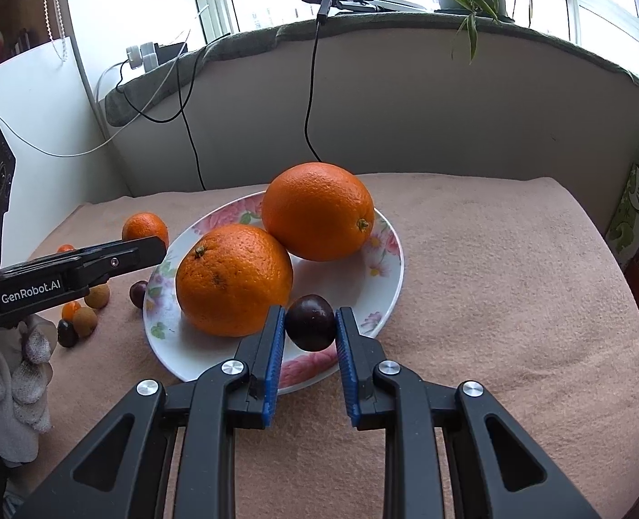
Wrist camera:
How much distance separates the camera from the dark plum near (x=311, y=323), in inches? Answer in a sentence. The range from the camera to the dark plum near (x=311, y=323) is 4.3 inches.
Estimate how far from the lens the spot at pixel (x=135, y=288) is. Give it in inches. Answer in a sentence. The scene depth at the spot at pixel (x=135, y=288) is 7.9 inches.
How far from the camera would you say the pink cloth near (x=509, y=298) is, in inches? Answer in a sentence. The pink cloth near (x=509, y=298) appears at a camera distance of 6.3 inches.
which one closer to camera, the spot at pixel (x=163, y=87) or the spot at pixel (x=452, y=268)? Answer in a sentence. In the depth comparison of the spot at pixel (x=163, y=87) and the spot at pixel (x=452, y=268), the closer one is the spot at pixel (x=452, y=268).
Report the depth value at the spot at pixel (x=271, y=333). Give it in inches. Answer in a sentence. The spot at pixel (x=271, y=333) lies at roughly 3.8 inches from the camera.
